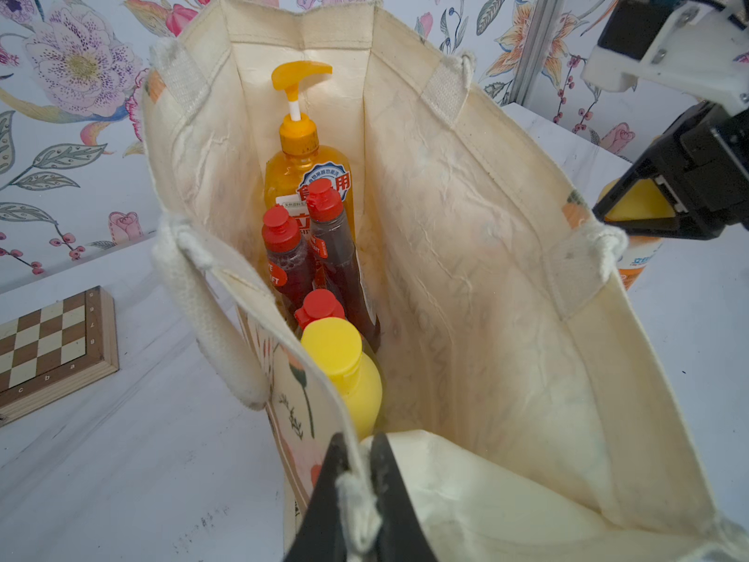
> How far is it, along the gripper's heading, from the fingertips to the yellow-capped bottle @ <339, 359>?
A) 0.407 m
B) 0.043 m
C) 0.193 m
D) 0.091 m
B
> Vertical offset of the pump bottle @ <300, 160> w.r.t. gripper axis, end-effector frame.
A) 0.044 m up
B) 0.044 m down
A
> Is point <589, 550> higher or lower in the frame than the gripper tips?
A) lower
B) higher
A
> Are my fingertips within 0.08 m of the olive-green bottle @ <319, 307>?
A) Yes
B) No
B
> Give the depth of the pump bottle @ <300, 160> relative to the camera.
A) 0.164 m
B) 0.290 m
B
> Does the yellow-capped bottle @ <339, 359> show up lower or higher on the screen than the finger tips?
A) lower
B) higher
B
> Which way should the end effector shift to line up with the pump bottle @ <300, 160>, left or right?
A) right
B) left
B
